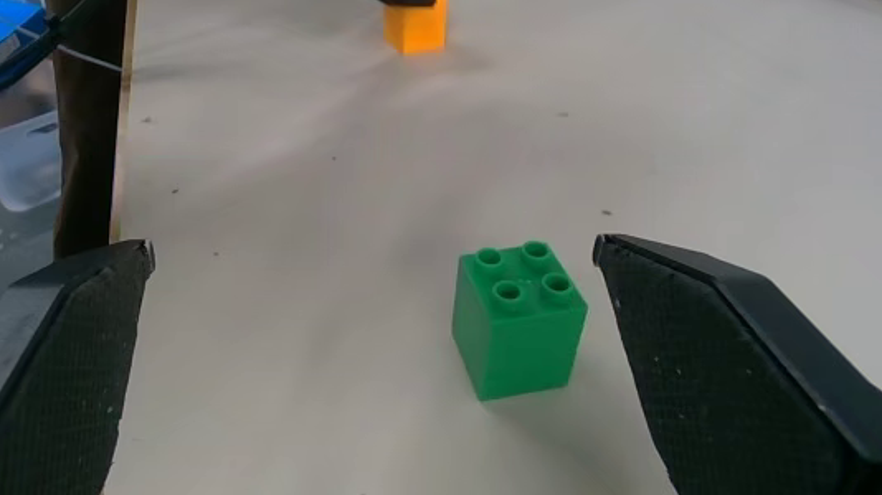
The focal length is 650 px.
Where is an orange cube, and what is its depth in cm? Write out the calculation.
Location: (413, 30)
Edges: (385, 18), (446, 18)
Apparent span = 446 − 385 = 61 px
True span ≈ 3.9 cm
Depth = focal length × true span ÷ apparent span = 650 × 3.9 ÷ 61 = 41.6 cm
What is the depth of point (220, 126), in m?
0.360
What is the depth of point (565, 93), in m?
0.382
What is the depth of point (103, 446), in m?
0.079
